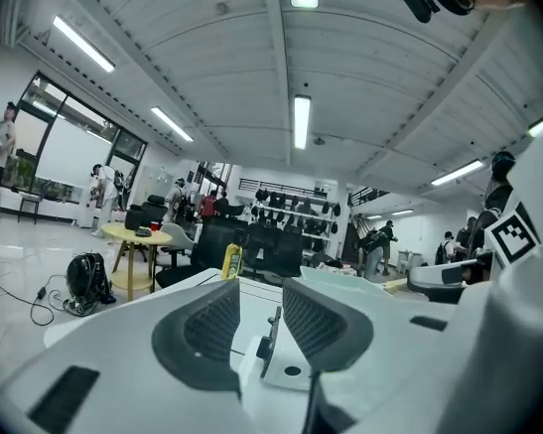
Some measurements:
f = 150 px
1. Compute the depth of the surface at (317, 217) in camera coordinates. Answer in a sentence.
Seen from the camera, the surface at (317, 217) lies at a depth of 3.080 meters.
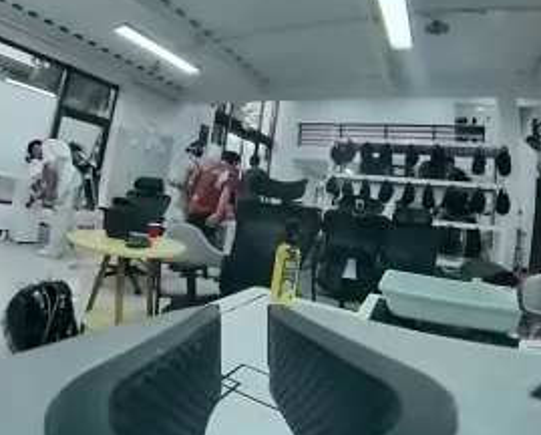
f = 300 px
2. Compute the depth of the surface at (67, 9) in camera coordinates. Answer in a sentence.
Seen from the camera, the surface at (67, 9) lies at a depth of 2.422 meters.
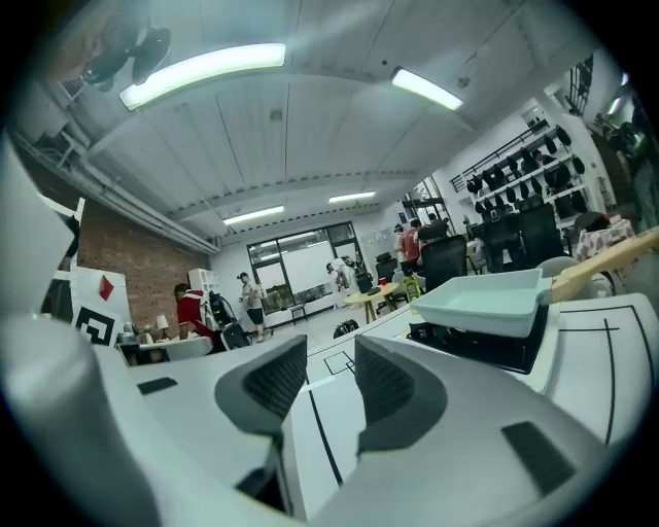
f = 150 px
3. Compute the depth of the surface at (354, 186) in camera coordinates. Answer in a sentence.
Seen from the camera, the surface at (354, 186) lies at a depth of 3.384 meters.
